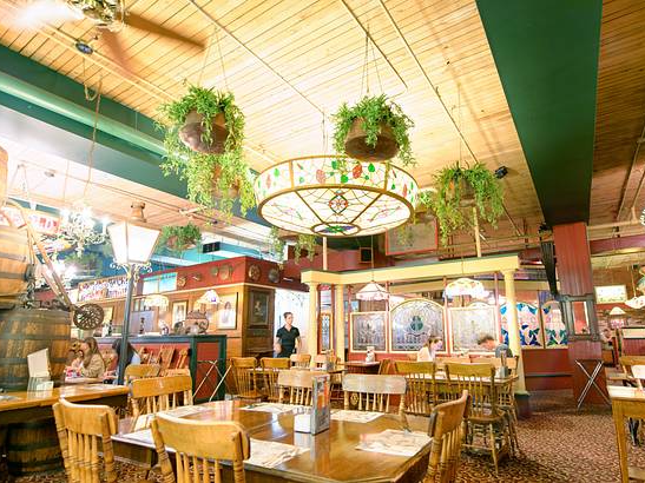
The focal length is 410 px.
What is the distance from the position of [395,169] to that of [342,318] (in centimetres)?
706

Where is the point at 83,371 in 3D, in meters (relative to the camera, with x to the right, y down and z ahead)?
(-3.04, 1.65, 5.11)

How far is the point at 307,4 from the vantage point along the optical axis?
3.59m

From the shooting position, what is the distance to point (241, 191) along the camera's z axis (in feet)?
16.0

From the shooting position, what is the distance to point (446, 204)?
5.57 metres

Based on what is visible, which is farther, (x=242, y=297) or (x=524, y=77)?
(x=242, y=297)

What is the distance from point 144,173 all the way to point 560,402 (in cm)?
895

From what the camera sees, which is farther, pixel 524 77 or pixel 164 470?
pixel 524 77

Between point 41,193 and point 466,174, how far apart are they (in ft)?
25.1

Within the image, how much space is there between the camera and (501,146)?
6.28 metres

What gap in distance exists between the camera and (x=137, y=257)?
3699 mm

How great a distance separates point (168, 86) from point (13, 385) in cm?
342

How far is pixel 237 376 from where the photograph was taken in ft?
20.6

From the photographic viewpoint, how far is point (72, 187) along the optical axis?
7.55m

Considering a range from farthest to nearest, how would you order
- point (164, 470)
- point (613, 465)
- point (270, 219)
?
point (613, 465), point (270, 219), point (164, 470)

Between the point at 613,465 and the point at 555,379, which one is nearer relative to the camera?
the point at 613,465

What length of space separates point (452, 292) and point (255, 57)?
17.8 feet

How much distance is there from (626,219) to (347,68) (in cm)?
944

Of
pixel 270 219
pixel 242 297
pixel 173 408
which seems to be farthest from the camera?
pixel 242 297

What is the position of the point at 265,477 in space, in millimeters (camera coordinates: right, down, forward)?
(-219, 906, 1572)

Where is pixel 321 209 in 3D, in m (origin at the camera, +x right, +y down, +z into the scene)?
(-0.01, -0.25, 3.12)

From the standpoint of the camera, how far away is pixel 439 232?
970 centimetres

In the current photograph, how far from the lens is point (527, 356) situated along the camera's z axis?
34.2ft
